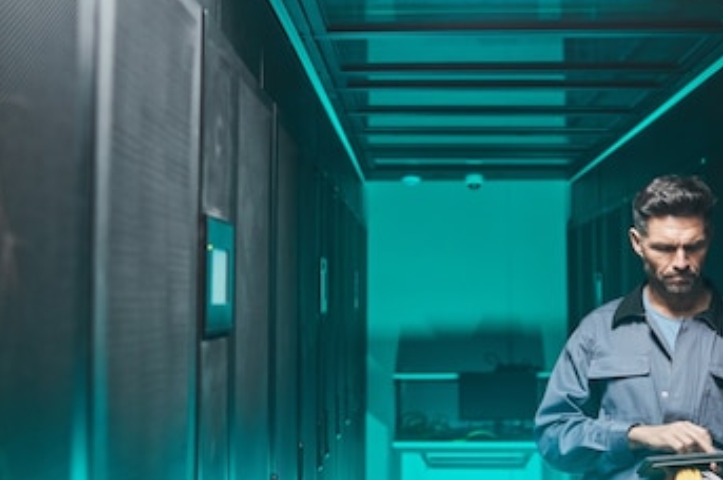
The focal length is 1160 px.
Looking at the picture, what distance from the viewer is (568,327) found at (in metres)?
8.70

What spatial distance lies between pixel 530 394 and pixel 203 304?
577 cm

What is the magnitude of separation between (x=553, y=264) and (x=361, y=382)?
1.78 metres

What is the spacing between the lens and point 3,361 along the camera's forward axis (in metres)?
1.30

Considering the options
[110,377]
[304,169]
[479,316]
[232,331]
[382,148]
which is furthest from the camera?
[479,316]

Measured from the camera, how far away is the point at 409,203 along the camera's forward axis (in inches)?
345

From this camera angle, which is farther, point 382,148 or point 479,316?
point 479,316

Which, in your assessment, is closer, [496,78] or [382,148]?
[496,78]

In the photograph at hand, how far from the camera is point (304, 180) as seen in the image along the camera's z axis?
4.41 metres

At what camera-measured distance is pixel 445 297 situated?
8747 mm

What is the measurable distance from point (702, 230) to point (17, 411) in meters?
2.46

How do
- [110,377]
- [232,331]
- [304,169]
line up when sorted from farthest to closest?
[304,169] → [232,331] → [110,377]

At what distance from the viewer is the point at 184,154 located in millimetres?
2196

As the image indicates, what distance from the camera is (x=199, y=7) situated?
7.70 ft

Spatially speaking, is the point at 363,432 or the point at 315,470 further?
the point at 363,432

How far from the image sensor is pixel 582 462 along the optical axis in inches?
131

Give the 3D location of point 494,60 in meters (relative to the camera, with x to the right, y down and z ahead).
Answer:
(0.54, -0.74, 4.71)

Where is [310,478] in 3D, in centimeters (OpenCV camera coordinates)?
(-19, 92, 448)

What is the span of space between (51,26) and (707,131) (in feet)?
11.6

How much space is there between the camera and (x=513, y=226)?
875 cm

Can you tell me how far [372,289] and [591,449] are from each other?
18.2ft

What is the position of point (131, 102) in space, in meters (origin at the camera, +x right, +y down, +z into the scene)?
(-0.36, -0.22, 1.82)

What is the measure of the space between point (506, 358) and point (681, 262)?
546 cm
